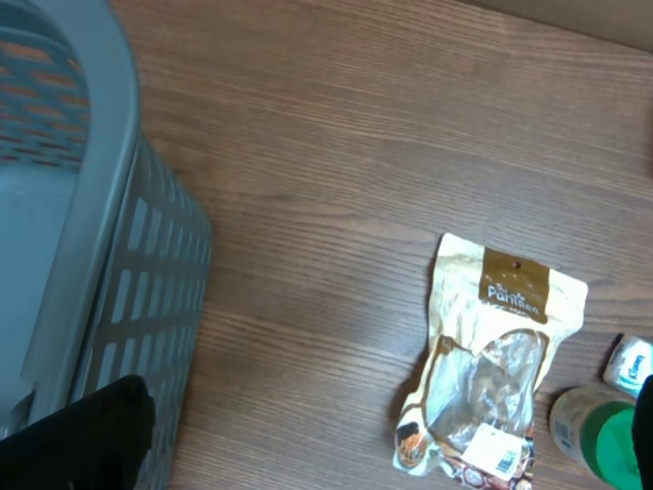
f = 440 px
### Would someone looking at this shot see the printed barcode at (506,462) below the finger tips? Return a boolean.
True

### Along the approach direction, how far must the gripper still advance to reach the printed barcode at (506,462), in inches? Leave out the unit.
7.6

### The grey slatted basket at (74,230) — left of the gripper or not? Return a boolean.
True

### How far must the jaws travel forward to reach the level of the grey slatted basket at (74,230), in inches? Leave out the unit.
2.8

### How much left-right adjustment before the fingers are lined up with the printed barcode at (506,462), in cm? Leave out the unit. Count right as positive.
12.0

